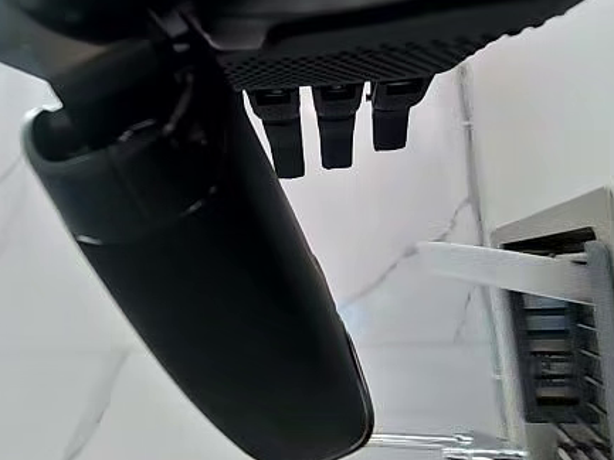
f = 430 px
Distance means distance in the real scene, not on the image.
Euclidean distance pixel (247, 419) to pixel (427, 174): 27.4 in
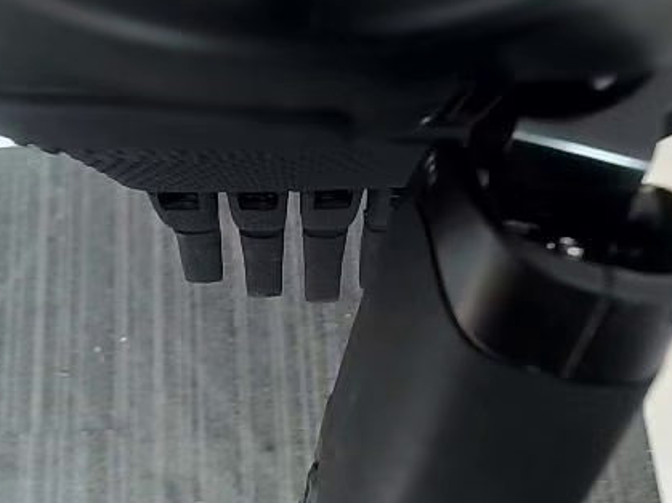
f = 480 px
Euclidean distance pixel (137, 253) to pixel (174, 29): 23.7 in
